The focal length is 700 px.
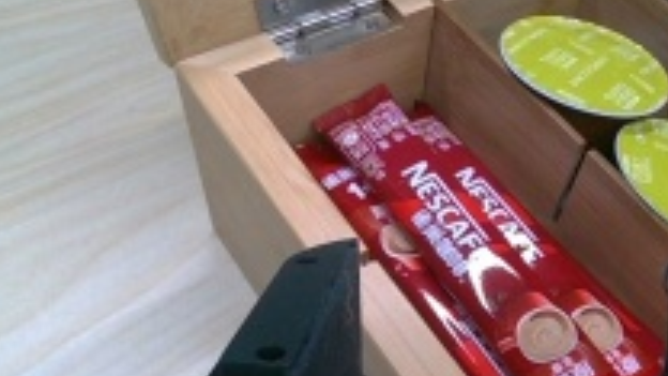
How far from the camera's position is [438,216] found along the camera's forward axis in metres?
0.19

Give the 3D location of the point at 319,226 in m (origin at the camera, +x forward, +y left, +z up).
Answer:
(0.165, 0.003, -0.009)

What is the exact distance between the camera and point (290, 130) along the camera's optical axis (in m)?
0.22

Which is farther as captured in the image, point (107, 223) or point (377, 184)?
point (107, 223)

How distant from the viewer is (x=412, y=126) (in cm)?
21.2

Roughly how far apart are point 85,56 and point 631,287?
238 mm

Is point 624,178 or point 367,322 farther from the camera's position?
point 624,178

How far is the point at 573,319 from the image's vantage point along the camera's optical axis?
172 millimetres

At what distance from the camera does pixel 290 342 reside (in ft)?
0.26

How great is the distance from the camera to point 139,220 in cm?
25.9

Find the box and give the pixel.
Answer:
(306,239)

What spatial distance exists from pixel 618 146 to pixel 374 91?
3.12 inches

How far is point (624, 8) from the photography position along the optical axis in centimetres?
23.6

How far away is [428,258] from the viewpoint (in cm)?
18.5

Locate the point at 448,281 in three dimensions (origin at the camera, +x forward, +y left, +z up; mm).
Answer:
(179, -30, -24)

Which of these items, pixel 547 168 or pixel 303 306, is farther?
pixel 547 168

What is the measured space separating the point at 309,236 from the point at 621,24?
5.79 inches

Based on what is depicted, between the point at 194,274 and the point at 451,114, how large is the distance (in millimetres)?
101
